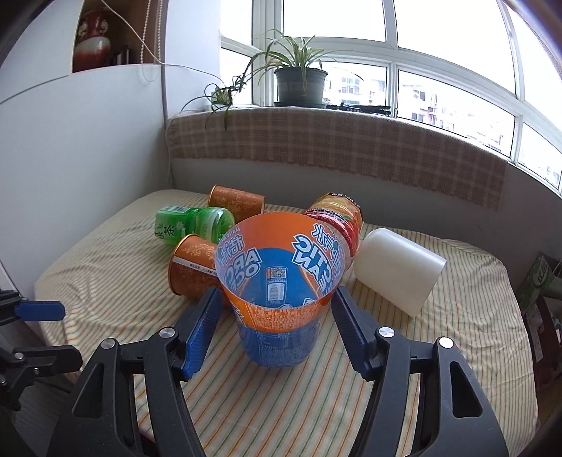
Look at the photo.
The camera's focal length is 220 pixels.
If I'm looking through this camera, how far away is the point at (408, 303)?
Answer:
181mm
Please determine how far apart the point at (358, 268) and the point at (161, 155) are.
Answer:
646mm
Can you measure the point at (381, 310) to the point at (190, 82)?
Answer:
814mm
Where along the depth axis is the point at (407, 84), counting from the camera?
Answer:
788mm
distance from camera to the point at (202, 158)?
Answer:
567mm
How far does the point at (161, 155) lie from the point of view of this shot?
Answer:
586mm
Depth to the point at (358, 268), please.
Answer:
229mm
Kindly provide the distance between the point at (202, 158) and the point at (407, 84).
Answer:
1092mm
